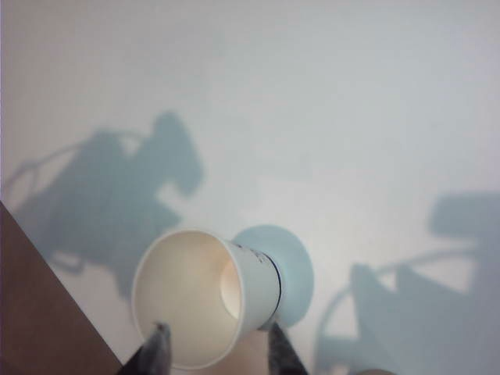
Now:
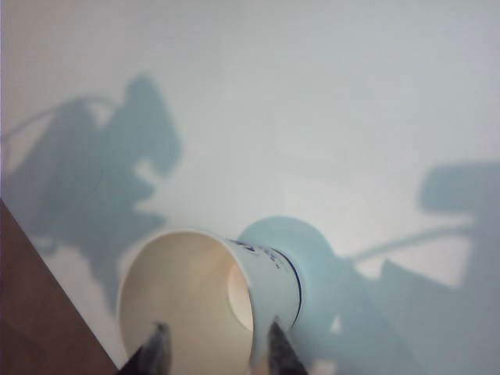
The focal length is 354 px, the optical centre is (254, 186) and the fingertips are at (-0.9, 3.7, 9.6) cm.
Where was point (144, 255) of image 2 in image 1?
[157, 250]
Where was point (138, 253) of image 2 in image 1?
[152, 248]
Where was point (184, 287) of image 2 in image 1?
[185, 282]
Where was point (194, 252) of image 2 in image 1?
[196, 250]
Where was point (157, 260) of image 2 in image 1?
[167, 256]
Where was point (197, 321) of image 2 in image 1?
[194, 310]
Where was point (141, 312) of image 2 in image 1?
[150, 303]
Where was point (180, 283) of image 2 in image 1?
[183, 278]
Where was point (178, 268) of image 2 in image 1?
[182, 264]
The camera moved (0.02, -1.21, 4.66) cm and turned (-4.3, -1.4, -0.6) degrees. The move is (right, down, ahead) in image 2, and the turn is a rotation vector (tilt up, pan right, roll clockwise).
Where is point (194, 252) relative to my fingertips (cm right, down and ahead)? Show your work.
Match in image 1: (196, 250)
Lens distortion: small
With the camera's turn undone = (196, 250) rotated by (4.3, 1.4, 0.6) degrees = (205, 222)
Parallax in y = 222 - 252 = -30 px
Pixels from centre = 222 - 186 = 36 px
Depth = (focal length * move down - pixels from centre * move ahead) / parallax = (354 * (-1.21) - 36 * 4.66) / (-30) = (-428.34 - 167.76) / (-30) = -596.1 / (-30) = 19.9 cm
Right of the camera = (x - centre x) * depth / focal length = (194 - 254) * 19.9 / 354 = -3.4 cm
Down from the camera = (y - centre y) * depth / focal length = (252 - 186) * 19.9 / 354 = 3.7 cm
Offset = (right, down, depth) - fingertips = (-3.4, 3.7, 19.9) - (-0.9, 3.7, 9.6) = (-2.5, 0.0, 10.3) cm
Between the fingers? no
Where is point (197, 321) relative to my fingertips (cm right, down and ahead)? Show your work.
Match in image 1: (194, 310)
Lens distortion: small
With the camera's turn undone = (194, 310) rotated by (4.3, 1.4, 0.6) degrees = (203, 280)
Parallax in y = 280 - 321 = -41 px
Pixels from centre = 280 - 186 = 94 px
Depth = (focal length * move down - pixels from centre * move ahead) / parallax = (354 * (-1.21) - 94 * 4.66) / (-41) = (-428.34 - 438.04) / (-41) = -866.38 / (-41) = 21.1 cm
Right of the camera = (x - centre x) * depth / focal length = (197 - 254) * 21.1 / 354 = -3.4 cm
Down from the camera = (y - centre y) * depth / focal length = (321 - 186) * 21.1 / 354 = 8.0 cm
Offset = (right, down, depth) - fingertips = (-3.4, 8.0, 21.1) - (-0.9, 3.7, 9.6) = (-2.5, 4.3, 11.5) cm
Between the fingers? no
